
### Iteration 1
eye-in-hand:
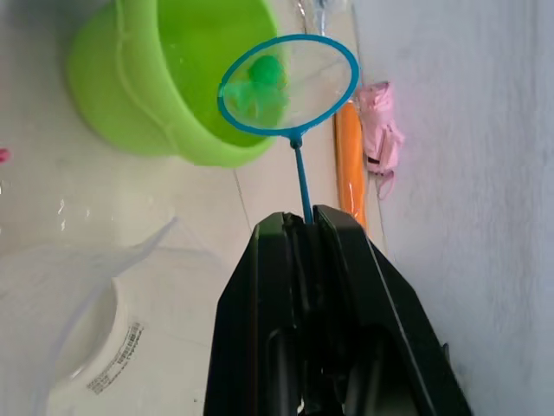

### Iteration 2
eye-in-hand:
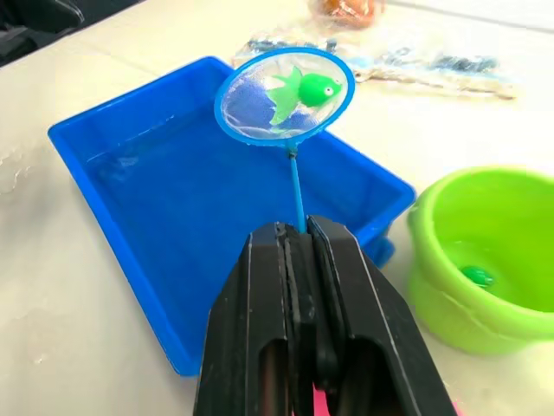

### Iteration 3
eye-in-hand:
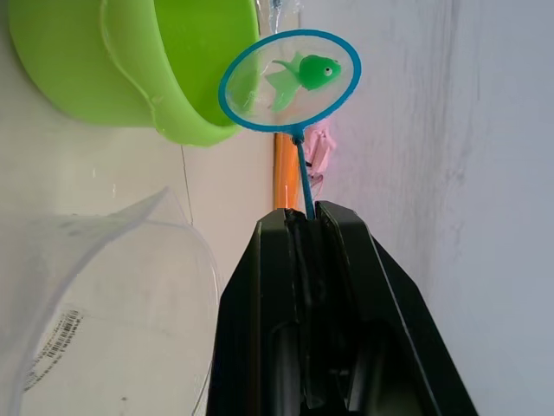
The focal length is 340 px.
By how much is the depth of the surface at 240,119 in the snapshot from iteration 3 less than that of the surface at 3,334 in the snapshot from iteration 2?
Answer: 0.107 metres.
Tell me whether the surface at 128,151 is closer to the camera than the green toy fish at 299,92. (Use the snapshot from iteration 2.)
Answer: No.
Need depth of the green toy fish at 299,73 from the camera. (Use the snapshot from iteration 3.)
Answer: 0.176 metres.
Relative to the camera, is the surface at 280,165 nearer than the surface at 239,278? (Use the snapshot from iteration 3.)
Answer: No.
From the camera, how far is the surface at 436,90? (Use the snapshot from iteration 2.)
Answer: 0.462 metres.
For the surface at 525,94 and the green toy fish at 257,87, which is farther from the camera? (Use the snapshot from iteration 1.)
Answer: The surface at 525,94.
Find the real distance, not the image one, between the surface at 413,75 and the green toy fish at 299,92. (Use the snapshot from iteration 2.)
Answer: 0.364 metres.
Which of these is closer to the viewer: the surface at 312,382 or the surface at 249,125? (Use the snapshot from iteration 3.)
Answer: The surface at 312,382.
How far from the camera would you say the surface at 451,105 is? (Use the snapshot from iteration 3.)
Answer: 0.605 metres.
